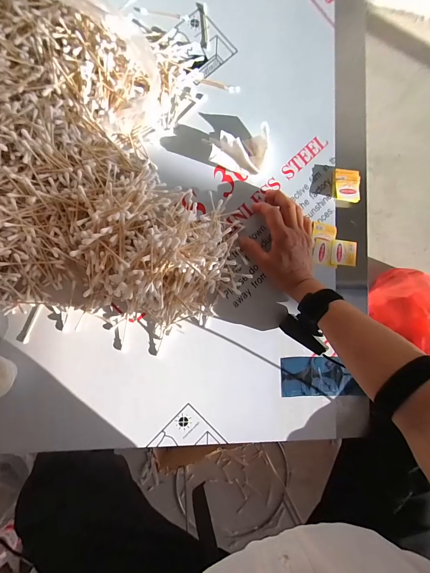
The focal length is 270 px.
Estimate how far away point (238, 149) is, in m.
0.39
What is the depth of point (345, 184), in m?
0.43
